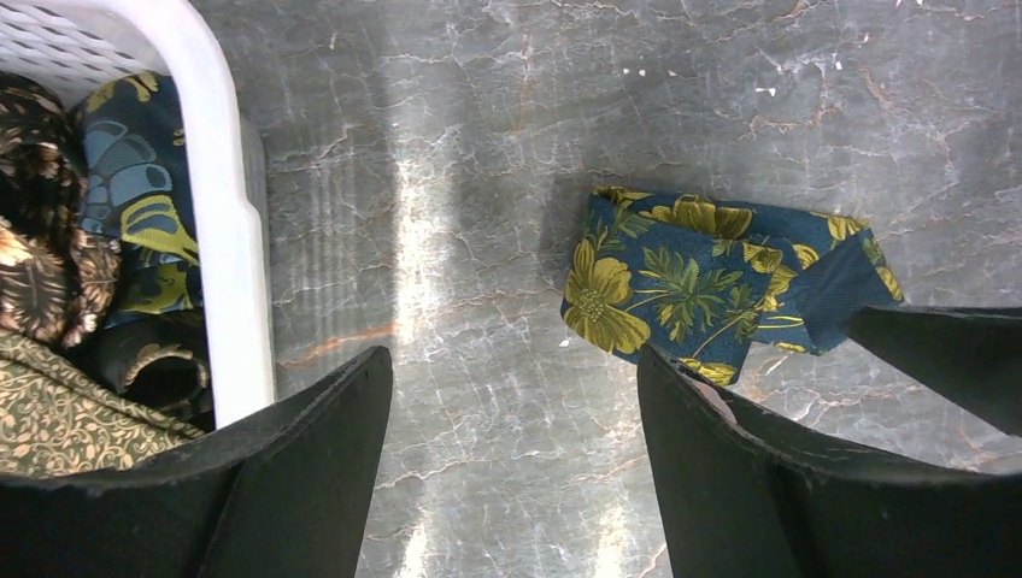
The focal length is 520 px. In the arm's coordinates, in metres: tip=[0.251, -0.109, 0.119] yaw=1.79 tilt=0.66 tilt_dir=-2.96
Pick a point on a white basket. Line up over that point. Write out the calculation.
White basket: at (76, 42)
Where the gripper would land: (508, 279)
Error right in the picture ≈ -0.132 m
Error up in the picture ≈ 0.091 m
Picture right, in the arm's axes = (cos(yaw), sin(yaw)) = (cos(1.79), sin(1.79)) = (-0.217, 0.976)
Picture up, in the arm's axes = (-sin(yaw), cos(yaw)) = (-0.976, -0.217)
Move = error right × picture right + error up × picture up = -0.132 × (-0.217, 0.976) + 0.091 × (-0.976, -0.217) = (-0.060, -0.149) m
Target = tip + move = (0.251, -0.109) + (-0.060, -0.149) = (0.191, -0.258) m
Length of the move = √((-0.060)² + (-0.149)²) = 0.161 m
Lined up to begin with (within 0.02 m)? 0.161 ≥ 0.02, so no
